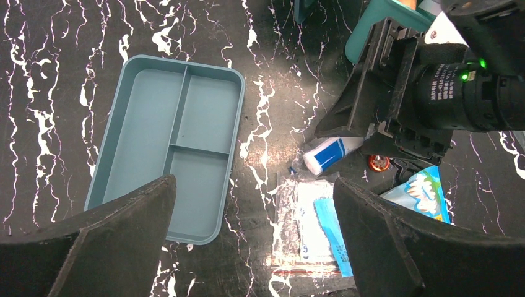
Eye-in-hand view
What's the forward offset of the blue pouch seen at 325,208 from the fingertips along the tool axis?
(a) 0.269 m
(b) 0.065 m
(c) 0.132 m
(b) 0.065 m
For the next grasp on the blue pouch seen at 325,208, shift left or shift right?
(a) left
(b) right
(b) right
